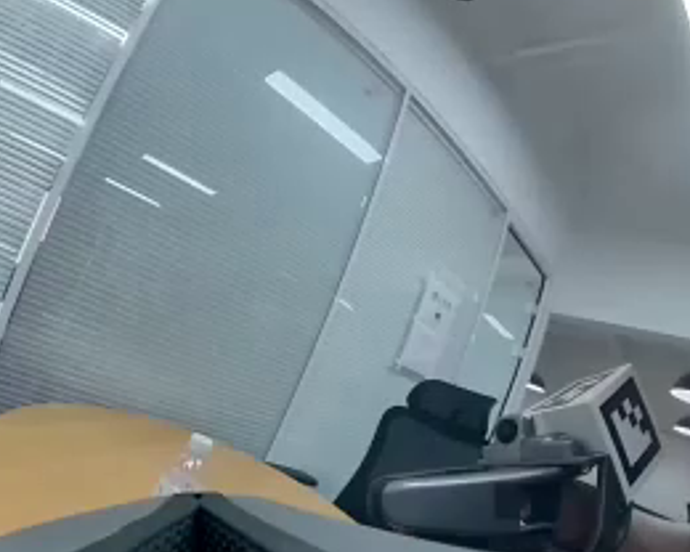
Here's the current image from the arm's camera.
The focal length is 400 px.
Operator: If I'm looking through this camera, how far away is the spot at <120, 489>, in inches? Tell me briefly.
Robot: The spot at <120, 489> is at a depth of 24.2 inches.
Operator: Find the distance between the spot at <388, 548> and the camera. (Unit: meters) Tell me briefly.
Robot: In this image, the depth of the spot at <388, 548> is roughly 0.080 meters.
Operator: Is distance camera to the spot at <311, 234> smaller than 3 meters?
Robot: Yes.
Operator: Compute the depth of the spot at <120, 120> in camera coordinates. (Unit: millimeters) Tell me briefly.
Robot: The distance from the camera to the spot at <120, 120> is 1000 millimeters.
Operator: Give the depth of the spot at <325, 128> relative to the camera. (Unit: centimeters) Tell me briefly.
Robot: Looking through the camera, the spot at <325, 128> is about 148.1 centimeters away.
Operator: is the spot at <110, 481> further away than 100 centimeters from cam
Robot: No.
